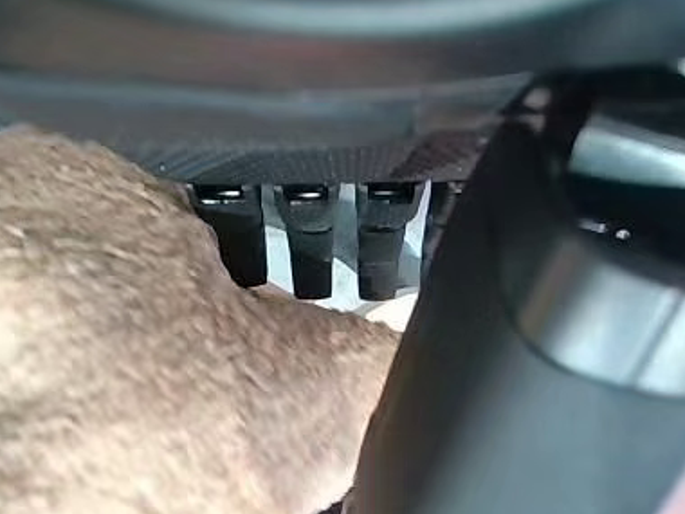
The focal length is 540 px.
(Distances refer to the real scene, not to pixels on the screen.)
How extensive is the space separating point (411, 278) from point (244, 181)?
0.087 meters

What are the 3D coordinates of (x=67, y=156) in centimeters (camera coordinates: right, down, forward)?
(-5.0, -1.8, 10.1)

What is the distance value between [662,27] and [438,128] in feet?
0.076

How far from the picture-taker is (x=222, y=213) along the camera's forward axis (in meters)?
0.111

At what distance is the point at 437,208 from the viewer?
12.6 cm

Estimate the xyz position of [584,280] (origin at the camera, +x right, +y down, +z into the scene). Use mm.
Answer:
(23, 2, 51)

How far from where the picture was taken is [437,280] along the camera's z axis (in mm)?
67

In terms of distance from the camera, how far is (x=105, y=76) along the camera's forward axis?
2.23 inches

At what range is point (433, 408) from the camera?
2.55 inches

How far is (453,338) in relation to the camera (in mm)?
63

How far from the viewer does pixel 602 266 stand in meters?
0.051

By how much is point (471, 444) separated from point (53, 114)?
59mm

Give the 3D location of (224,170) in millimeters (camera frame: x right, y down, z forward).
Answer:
(-18, -13, 86)

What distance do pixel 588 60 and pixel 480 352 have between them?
0.098 feet

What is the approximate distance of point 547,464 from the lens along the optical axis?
58 mm

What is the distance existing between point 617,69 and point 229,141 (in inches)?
1.67

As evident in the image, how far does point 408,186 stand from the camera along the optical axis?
12.8 cm
